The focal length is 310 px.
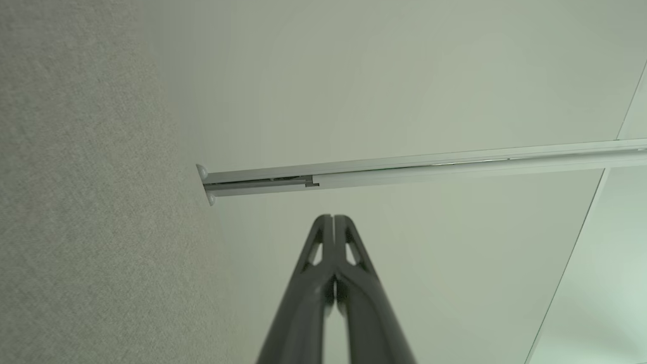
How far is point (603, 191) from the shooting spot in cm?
77.0

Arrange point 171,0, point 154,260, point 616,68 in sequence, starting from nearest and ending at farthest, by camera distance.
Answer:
point 154,260, point 171,0, point 616,68

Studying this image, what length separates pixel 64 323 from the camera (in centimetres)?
17.3

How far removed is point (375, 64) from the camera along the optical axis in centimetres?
66.2

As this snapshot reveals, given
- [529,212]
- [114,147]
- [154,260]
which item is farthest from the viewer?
[529,212]

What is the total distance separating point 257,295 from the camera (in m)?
0.948

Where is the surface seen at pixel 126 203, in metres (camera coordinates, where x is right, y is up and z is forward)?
(-0.151, -0.017, 0.244)

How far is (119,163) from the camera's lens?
245 millimetres

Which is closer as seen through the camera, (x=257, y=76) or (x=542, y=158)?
(x=257, y=76)

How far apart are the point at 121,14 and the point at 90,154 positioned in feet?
0.475

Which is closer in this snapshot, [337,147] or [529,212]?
[337,147]

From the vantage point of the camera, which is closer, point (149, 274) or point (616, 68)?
point (149, 274)

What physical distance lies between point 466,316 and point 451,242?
346 millimetres

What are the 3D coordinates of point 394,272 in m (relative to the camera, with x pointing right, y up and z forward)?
(0.222, -0.278, 0.921)

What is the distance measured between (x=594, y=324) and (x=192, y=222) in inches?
56.05

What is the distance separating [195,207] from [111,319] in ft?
0.611

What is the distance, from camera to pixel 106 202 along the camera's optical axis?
222 mm

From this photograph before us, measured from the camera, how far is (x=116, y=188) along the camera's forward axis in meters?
0.236

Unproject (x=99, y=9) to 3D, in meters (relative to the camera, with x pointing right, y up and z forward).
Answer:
(-0.173, 0.134, 0.249)

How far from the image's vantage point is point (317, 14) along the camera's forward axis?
617 millimetres

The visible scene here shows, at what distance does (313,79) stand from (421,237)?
1.702 ft

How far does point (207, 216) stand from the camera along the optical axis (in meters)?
0.418

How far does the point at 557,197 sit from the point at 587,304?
51.5cm
